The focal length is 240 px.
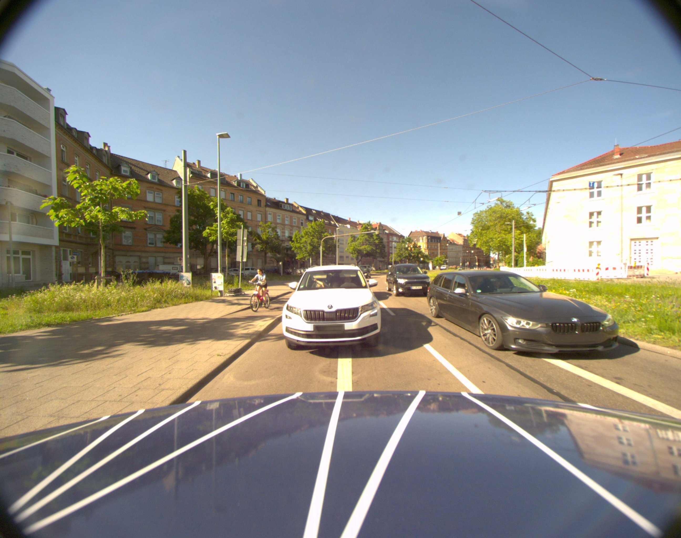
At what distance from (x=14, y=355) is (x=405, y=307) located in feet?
33.5

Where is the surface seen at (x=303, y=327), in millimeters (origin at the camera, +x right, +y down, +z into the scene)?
(-631, 915, 3888)

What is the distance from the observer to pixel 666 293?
338 inches

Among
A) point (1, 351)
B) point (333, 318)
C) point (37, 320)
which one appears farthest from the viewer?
point (37, 320)

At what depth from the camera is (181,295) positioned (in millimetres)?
10564

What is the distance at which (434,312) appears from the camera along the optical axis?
6979 millimetres

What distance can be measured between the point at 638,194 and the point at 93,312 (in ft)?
150

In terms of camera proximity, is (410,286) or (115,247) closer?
(410,286)

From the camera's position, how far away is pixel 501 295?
19.4 ft

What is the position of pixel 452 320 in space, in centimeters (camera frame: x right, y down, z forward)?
(266, 117, 575)

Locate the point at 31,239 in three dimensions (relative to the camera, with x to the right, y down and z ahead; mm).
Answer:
(-27214, -2809, 20986)

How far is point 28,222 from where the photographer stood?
22761mm

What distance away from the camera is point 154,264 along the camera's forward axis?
39.7 metres

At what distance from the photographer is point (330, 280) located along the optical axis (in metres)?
5.45

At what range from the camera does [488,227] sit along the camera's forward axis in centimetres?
5742

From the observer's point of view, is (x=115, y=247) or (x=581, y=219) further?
(x=115, y=247)

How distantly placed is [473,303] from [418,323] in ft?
7.49

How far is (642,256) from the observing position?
26.4 metres

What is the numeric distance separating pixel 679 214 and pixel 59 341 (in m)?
45.8

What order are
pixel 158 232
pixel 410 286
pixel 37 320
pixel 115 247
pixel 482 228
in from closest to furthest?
pixel 37 320 < pixel 410 286 < pixel 115 247 < pixel 158 232 < pixel 482 228

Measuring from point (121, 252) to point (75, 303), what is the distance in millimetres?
37798

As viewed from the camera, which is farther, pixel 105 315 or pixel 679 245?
pixel 679 245

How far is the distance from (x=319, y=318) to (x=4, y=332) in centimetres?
794
